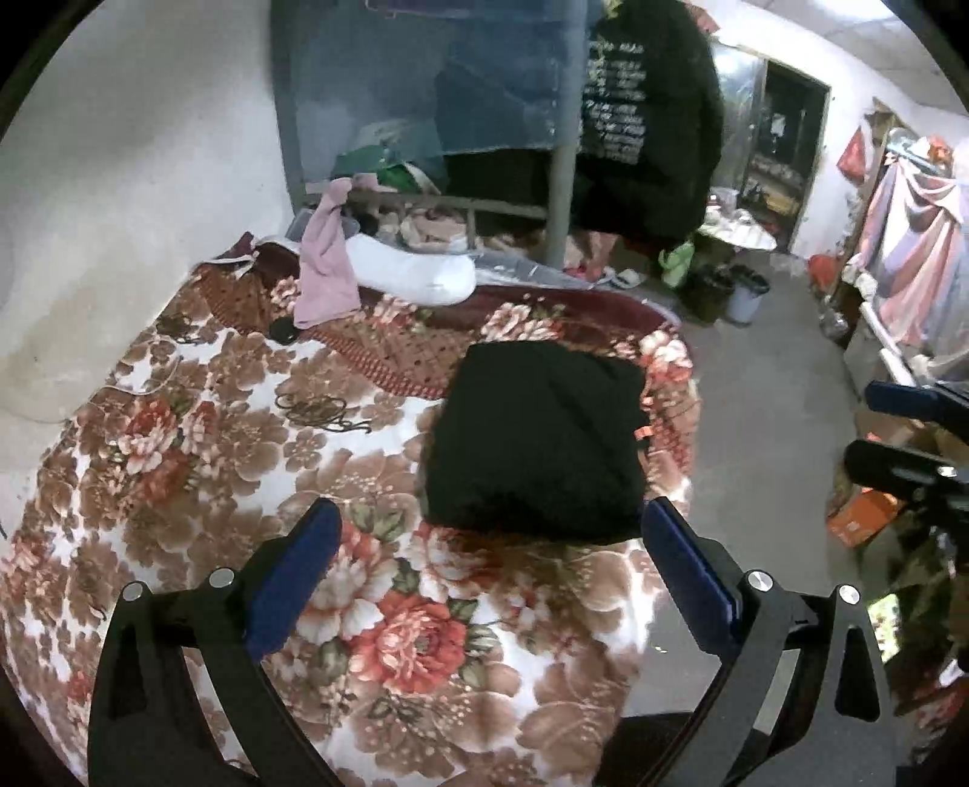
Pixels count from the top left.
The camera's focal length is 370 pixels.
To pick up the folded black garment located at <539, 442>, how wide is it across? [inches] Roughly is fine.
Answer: 12
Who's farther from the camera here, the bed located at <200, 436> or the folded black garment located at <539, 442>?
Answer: bed
